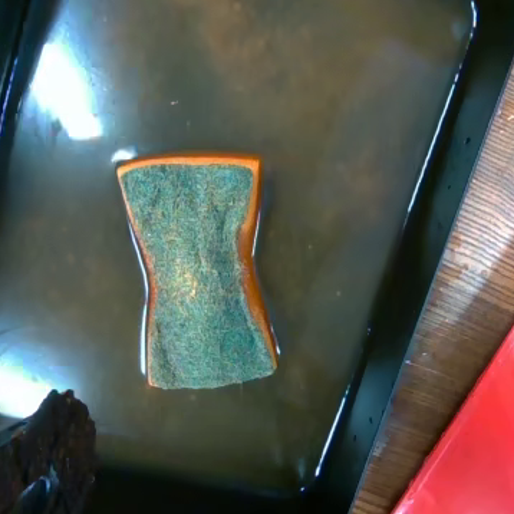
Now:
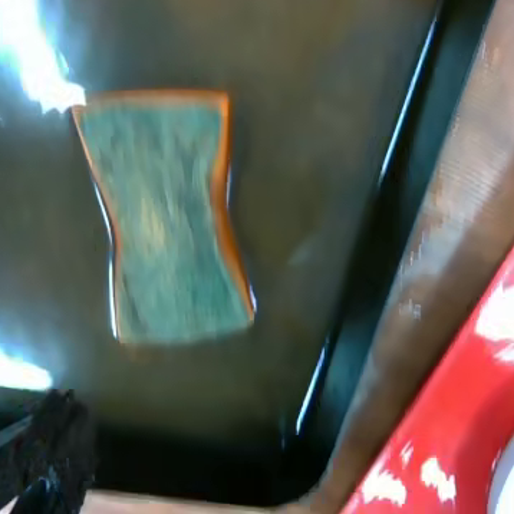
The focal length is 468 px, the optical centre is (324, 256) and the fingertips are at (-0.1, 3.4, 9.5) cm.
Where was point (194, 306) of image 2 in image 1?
[221, 355]
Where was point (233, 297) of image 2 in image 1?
[258, 347]
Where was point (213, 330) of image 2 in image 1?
[238, 378]
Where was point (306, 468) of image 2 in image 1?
[327, 512]
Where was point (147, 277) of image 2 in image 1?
[178, 326]
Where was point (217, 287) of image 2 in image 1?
[243, 337]
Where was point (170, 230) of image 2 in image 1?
[201, 281]
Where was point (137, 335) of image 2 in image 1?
[166, 380]
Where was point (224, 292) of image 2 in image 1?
[250, 341]
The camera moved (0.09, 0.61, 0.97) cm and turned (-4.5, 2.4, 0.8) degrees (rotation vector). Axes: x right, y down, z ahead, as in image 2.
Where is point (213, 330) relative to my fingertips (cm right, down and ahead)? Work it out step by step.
Same point in image 1: (238, 378)
Lens distortion: small, but there's too little parallax to triangulate reliably
Estimated depth: about 18.7 cm
Right of the camera = (x - centre x) * depth / focal length = (213 - 324) * 18.7 / 468 = -4.4 cm
Down from the camera = (y - centre y) * depth / focal length = (330 - 256) * 18.7 / 468 = 3.0 cm
Offset = (right, down, depth) - fingertips = (-4.4, 3.0, 18.7) - (-0.1, 3.4, 9.5) = (-4.3, -0.4, 9.2) cm
Is that point where the fingertips would close? no
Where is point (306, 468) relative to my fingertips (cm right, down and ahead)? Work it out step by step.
Same point in image 1: (327, 512)
Lens distortion: small
Corrected for the turn = (327, 512) rotated by (4.5, -2.4, -0.8) degrees = (311, 466)
Parallax in x = 311 - 306 = 5 px, too small to triangulate
Estimated depth: about 21.7 cm
Right of the camera = (x - centre x) * depth / focal length = (306 - 324) * 21.7 / 468 = -0.8 cm
Down from the camera = (y - centre y) * depth / focal length = (468 - 256) * 21.7 / 468 = 9.8 cm
Offset = (right, down, depth) - fingertips = (-0.8, 9.8, 21.7) - (-0.1, 3.4, 9.5) = (-0.7, 6.4, 12.2) cm
Is that point where the fingertips would close? no
